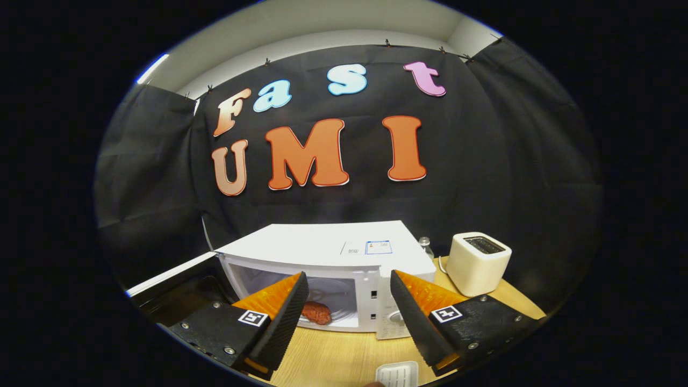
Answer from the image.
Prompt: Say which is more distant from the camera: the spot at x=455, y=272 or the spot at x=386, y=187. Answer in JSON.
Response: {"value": "spot at x=386, y=187"}

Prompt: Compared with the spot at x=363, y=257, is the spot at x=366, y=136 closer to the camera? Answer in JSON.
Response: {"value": false}

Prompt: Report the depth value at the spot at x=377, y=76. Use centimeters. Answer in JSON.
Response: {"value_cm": 59.1}

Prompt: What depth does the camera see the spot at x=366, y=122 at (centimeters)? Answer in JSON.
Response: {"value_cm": 61.3}

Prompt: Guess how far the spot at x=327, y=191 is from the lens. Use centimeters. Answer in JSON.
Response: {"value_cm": 65.0}

